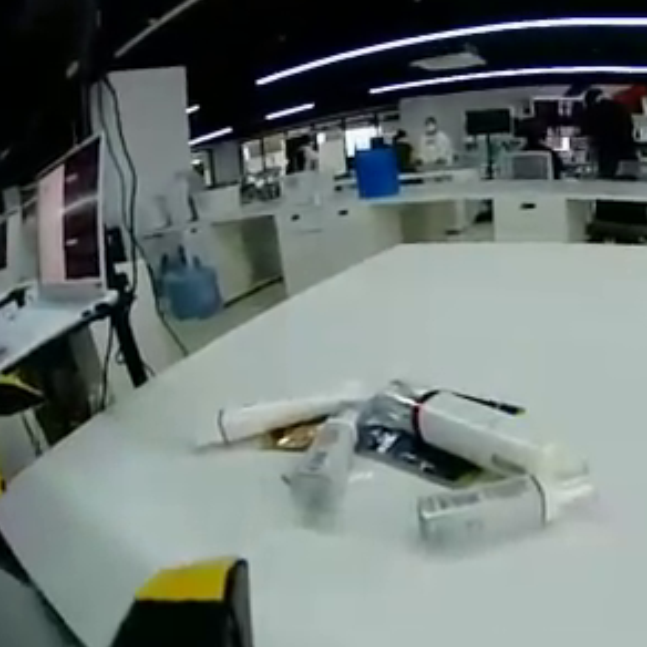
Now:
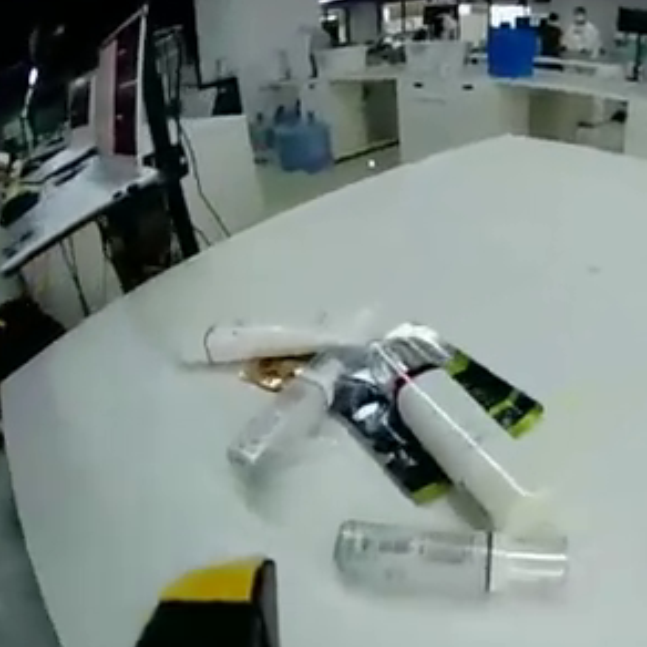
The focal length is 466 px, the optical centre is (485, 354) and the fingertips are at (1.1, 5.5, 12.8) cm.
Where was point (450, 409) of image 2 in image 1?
[462, 414]
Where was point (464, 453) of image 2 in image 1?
[488, 434]
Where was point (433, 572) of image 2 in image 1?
[502, 513]
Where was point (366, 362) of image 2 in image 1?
[376, 409]
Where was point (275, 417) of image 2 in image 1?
[322, 453]
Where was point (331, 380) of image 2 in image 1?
[354, 423]
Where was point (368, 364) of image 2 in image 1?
[378, 410]
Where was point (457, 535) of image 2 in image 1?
[510, 483]
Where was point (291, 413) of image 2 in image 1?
[332, 450]
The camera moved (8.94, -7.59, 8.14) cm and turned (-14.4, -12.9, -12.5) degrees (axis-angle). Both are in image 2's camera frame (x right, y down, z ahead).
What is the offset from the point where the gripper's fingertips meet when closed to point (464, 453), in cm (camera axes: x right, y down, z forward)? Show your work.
In image 1: (488, 434)
Lens distortion: small
Corrected for the turn = (488, 434) rotated by (14.4, 12.9, 12.5) degrees = (589, 327)
Parallax in y = 327 - 453 = -126 px
Pixels from centre = 327 - 354 = -27 px
Depth = (focal length × move down - pixels from centre × move ahead) / parallax = (466 × (-7.59) - (-27) × 8.14) / (-126) = (-3536.94 - (-219.78)) / (-126) = -3317.16 / (-126) = 26.3 cm
Right of the camera = (x - centre x) × depth / focal length = (464 - 485) × 26.3 / 466 = -1.2 cm
Down from the camera = (y - centre y) × depth / focal length = (453 - 354) × 26.3 / 466 = 5.6 cm
From the fingertips = (right, down, depth) - fingertips = (-1.2, 5.6, 26.3) - (1.1, 5.5, 12.8) = (-2.3, 0.1, 13.5) cm
Between the fingers? no
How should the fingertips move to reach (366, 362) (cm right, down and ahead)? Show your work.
In image 1: (376, 409)
Lens distortion: small
Corrected for the turn = (376, 409) rotated by (14.4, 12.9, 12.5) degrees = (486, 279)
Parallax in x = 486 - 366 = 120 px
Pixels from centre = 486 - 485 = 1 px
Depth = (focal length × move right - pixels from centre × move ahead) / parallax = (466 × 8.94 - 1 × 8.14) / 120 = (4166.04 - 8.14) / 120 = 4157.9 / 120 = 34.6 cm
Right of the camera ≈ -9.1 cm
Down from the camera ≈ 0.6 cm
From the fingertips = (right, down, depth) - fingertips = (-9.1, 0.6, 34.6) - (1.1, 5.5, 12.8) = (-10.2, -4.9, 21.8) cm
Between the fingers? no
